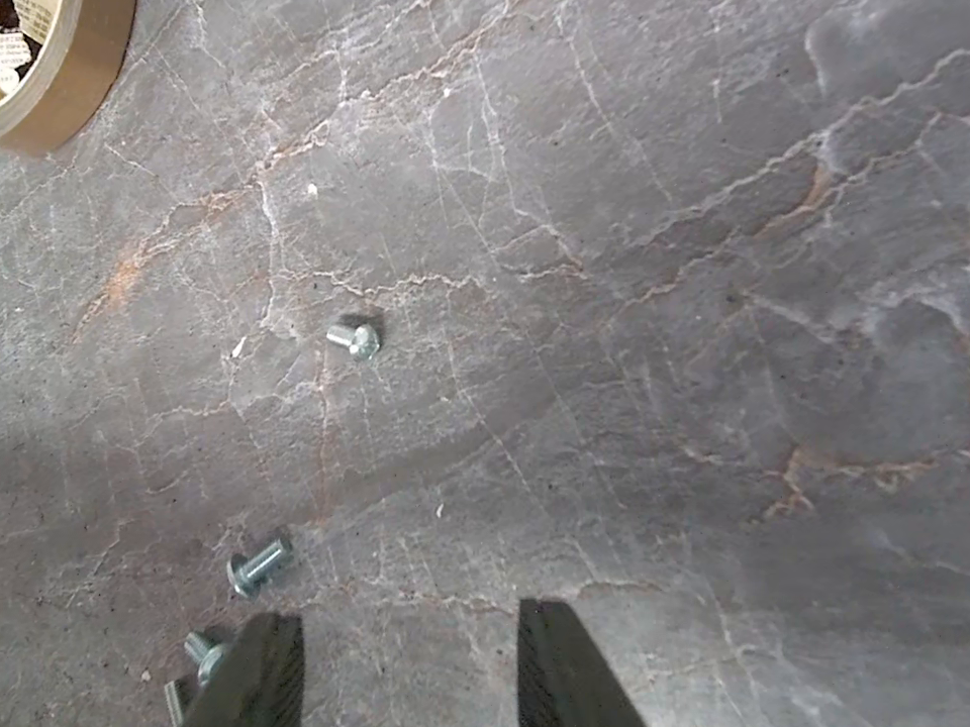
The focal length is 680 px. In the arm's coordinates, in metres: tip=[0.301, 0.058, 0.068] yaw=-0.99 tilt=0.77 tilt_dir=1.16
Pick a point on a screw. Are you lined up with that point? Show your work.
Screw: pixel (252, 572)
Spot straight below the gripper: (546, 566)
Offset right in the picture ~ -0.079 m
Offset up in the picture ~ -0.009 m
Picture right, in the arm's axes = (cos(yaw), sin(yaw)) = (cos(-0.99), sin(-0.99)) = (0.549, -0.836)
Picture up, in the arm's axes = (-sin(yaw), cos(yaw)) = (0.836, 0.549)
Move = offset right * picture right + offset up * picture up = -0.079 * (0.549, -0.836) + (-0.009) * (0.836, 0.549) = (-0.051, 0.061) m
Target = tip + move = (0.301, 0.058) + (-0.051, 0.061) = (0.250, 0.119) m
Length of the move = sqrt((-0.051)**2 + 0.061**2) = 0.080 m
Lined up (within 0.02 m)? 0.080 >= 0.02, so no
